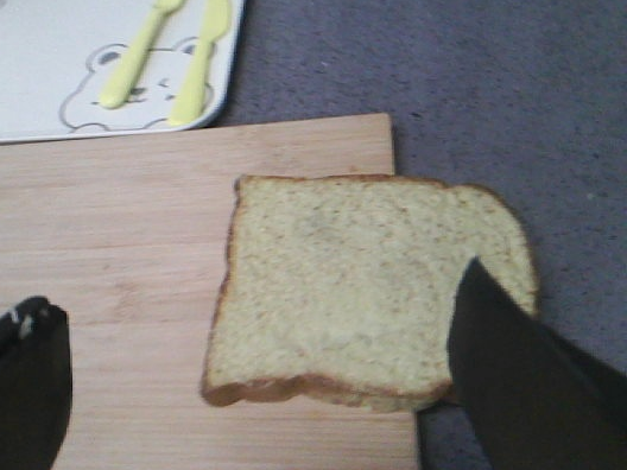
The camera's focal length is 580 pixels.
Is 79 mm of forward travel too little to carry the fingertips to the point where they line up with the bread? Write 1 for yes and 0 for no.
1
Which sideways direction is away from the plate at pixel x=11, y=63 for the gripper, left or right?
right
Across the image, toward the bread, which way does the plate at pixel x=11, y=63 need to go? Left or right?
right
Considering only the image's vertical axis, to reach the bread, which way does the plate at pixel x=11, y=63 need to move?
down
Moving the bread so it sits at the plate at pixel x=11, y=63: farther from the camera, or closer to the camera?
farther
